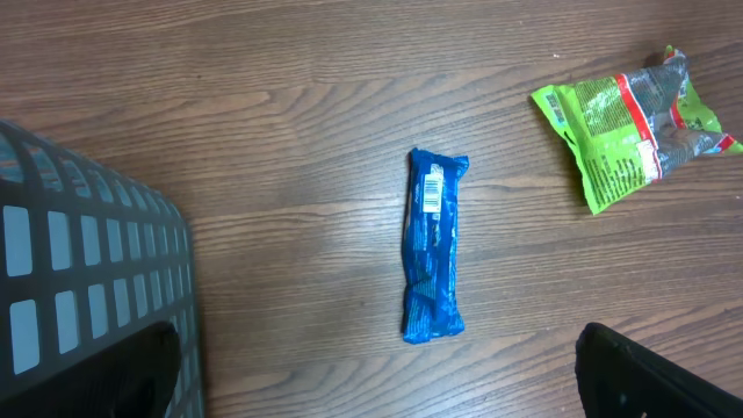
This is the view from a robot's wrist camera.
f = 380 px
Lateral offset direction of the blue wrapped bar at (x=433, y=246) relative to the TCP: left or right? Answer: Right!
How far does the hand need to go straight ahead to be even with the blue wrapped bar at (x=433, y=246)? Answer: About 24.3 cm, forward only.
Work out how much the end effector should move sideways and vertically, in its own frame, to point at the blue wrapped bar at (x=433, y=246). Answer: Move 5.8 cm right and 12.1 cm down.
